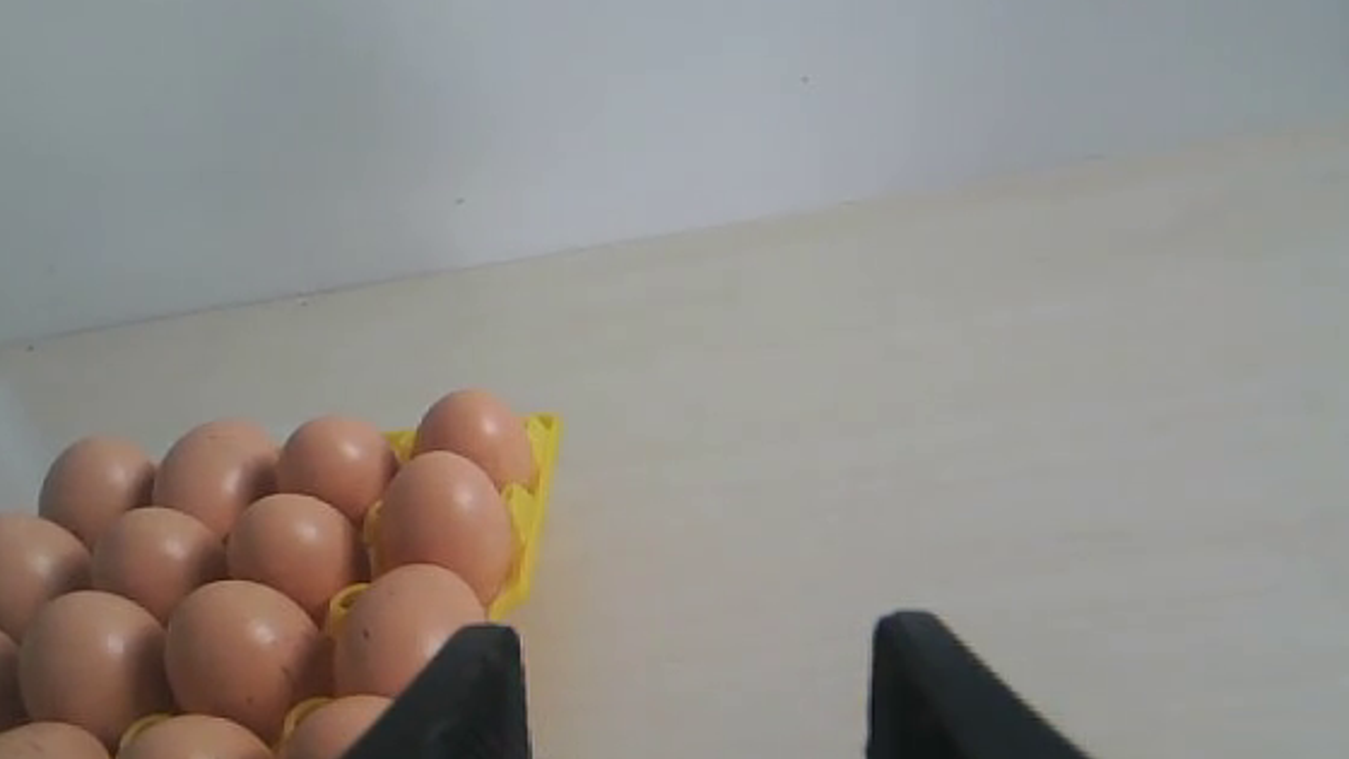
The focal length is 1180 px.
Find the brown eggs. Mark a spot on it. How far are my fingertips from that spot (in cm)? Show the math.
Where the fingertips would meet: pixel (695, 712), depth ≈ 12.0 cm
Brown eggs: pixel (239, 651), depth ≈ 33.4 cm
Forward = object depth − fingertip depth = 33.4 − 12.0 = 21.4 cm
Right of the fingertips ≈ -12.5 cm
Down from the fingertips ≈ 4.2 cm
Distance = √(forward² + right² + down²) = √(21.4² + (-12.5)² + 4.2²) = 25.1 cm
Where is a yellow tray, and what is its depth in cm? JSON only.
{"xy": [535, 480], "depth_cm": 43.4}
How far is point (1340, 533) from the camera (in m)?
0.400
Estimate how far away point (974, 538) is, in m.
0.429
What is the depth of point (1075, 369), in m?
0.513
